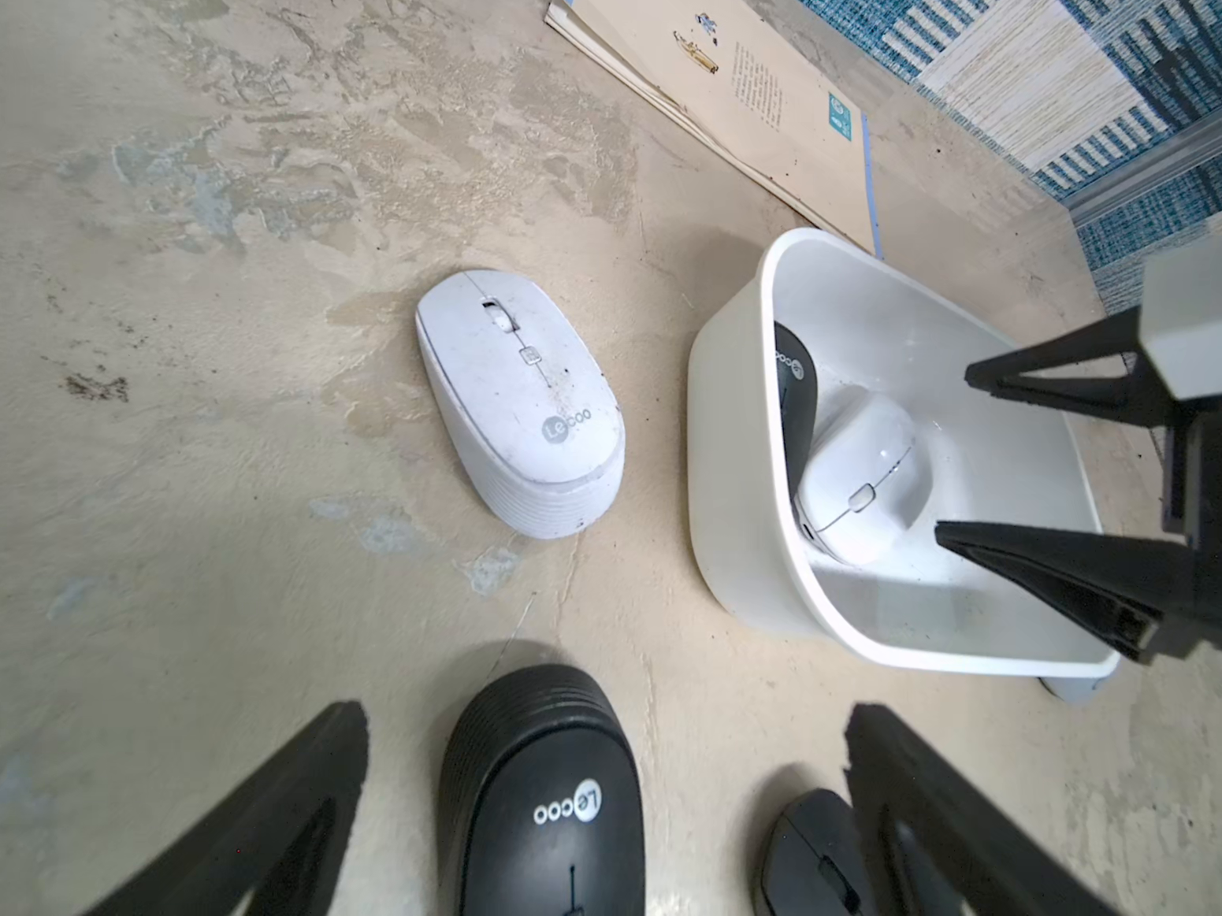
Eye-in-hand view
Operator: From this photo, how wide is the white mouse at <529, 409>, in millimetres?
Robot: I'd say 57 mm.
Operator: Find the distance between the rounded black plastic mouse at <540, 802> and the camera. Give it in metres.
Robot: I'd say 0.139 m.
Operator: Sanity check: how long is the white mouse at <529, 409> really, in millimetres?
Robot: Looks like 97 mm.
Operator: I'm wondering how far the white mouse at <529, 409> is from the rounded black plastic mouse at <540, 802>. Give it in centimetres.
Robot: I'd say 10.5 cm.
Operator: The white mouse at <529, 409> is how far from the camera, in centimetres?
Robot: 17.5 cm, roughly.
